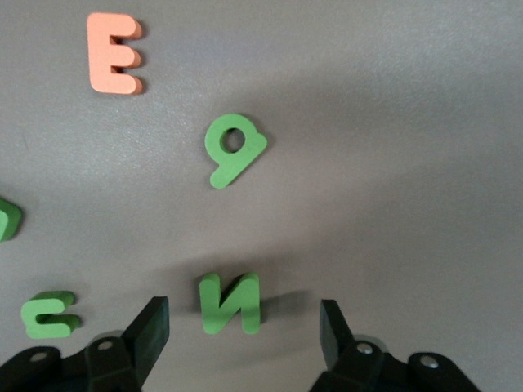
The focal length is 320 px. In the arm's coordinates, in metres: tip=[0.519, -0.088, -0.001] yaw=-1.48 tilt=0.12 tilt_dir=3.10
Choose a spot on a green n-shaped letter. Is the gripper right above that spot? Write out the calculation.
Green n-shaped letter: at (218, 310)
Spot straight below the gripper: (244, 319)
Offset right in the image ~ -0.013 m
Offset up in the image ~ 0.005 m
Image right, in the arm's axes = (cos(yaw), sin(yaw)) = (cos(-1.48), sin(-1.48)) = (0.091, -0.996)
Image up, in the arm's axes = (-sin(yaw), cos(yaw)) = (0.996, 0.091)
Move = offset right * image right + offset up * image up = -0.013 * (0.091, -0.996) + 0.005 * (0.996, 0.091) = (0.004, 0.013) m
Target = tip + move = (0.519, -0.088) + (0.004, 0.013) = (0.523, -0.075) m
Length of the move = sqrt(0.004**2 + 0.013**2) = 0.014 m
Lined up (within 0.02 m)? 0.014 < 0.02, so yes
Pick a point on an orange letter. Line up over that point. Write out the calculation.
Orange letter: at (109, 56)
Spot straight below the gripper: (244, 319)
Offset right in the image ~ -0.053 m
Offset up in the image ~ 0.127 m
Image right, in the arm's axes = (cos(yaw), sin(yaw)) = (cos(-1.48), sin(-1.48)) = (0.091, -0.996)
Image up, in the arm's axes = (-sin(yaw), cos(yaw)) = (0.996, 0.091)
Move = offset right * image right + offset up * image up = -0.053 * (0.091, -0.996) + 0.127 * (0.996, 0.091) = (0.122, 0.064) m
Target = tip + move = (0.519, -0.088) + (0.122, 0.064) = (0.641, -0.024) m
Length of the move = sqrt(0.122**2 + 0.064**2) = 0.138 m
Lined up before moving (within 0.02 m)? 0.138 >= 0.02, so no
